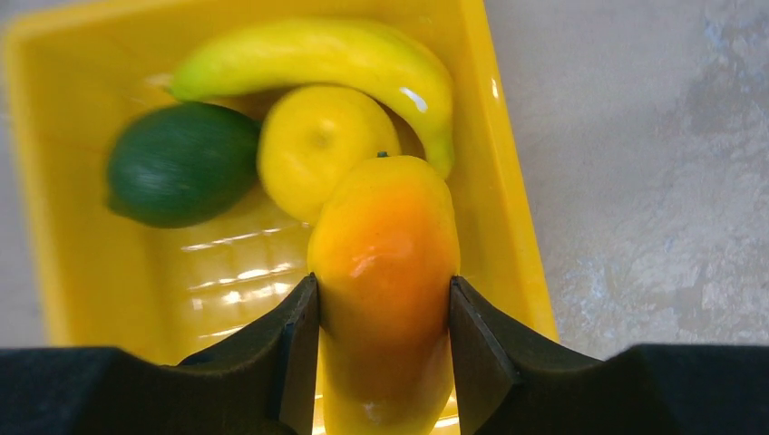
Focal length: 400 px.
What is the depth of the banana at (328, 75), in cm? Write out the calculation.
Real span ≈ 12.8 cm
Edges: (210, 41), (452, 112)
Span in pixels = √((452 - 210)² + (112 - 41)²) = 252 px
Depth = focal length × real span / span in pixels = 400 × 12.8 / 252 = 20.3 cm
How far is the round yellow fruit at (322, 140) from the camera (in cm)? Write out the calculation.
Real span ≈ 7.0 cm
Edges: (265, 188), (373, 99)
Span in pixels = √((373 - 265)² + (188 - 99)²) = 140 px
Depth = focal length × real span / span in pixels = 400 × 7.0 / 140 = 20.0 cm
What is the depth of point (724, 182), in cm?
25.0
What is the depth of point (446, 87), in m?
0.200
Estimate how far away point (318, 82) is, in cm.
19.8
